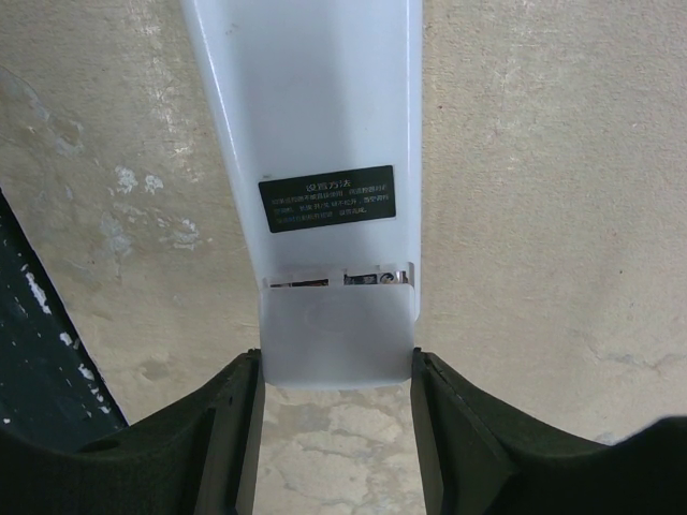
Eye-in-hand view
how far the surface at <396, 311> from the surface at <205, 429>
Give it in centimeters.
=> 8.2 cm
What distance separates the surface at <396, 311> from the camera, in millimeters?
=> 148 mm
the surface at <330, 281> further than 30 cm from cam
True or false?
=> false
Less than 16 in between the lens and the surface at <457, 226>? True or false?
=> true
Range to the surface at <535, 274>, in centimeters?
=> 17.7 cm
